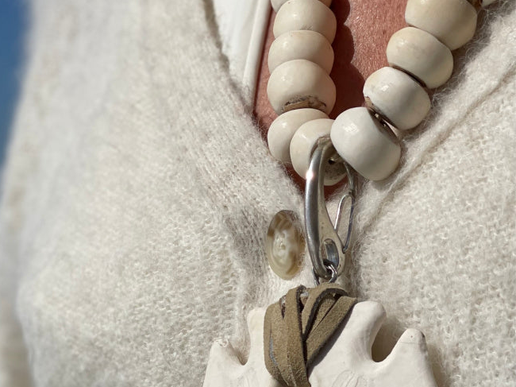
Distance of the tan suede cord wrap from the lens? Reply in plain English.
About 13.0 in.
Measure the width of the silver carabiner clasp at (319, 215) from the image. Reply in plain English.
Just about 0.5 in.
Report the depth value at the iridescent button at (285, 245). Reply in plain English.
Around 14.4 in.
Estimate the actual length of the round ivory bead at (365, 144). Reply in plain English.
I make the round ivory bead at (365, 144) about 0.9 in.
The length of the iridescent button at (285, 245) is what? Reply in plain English.
I'd guess 0.8 in.
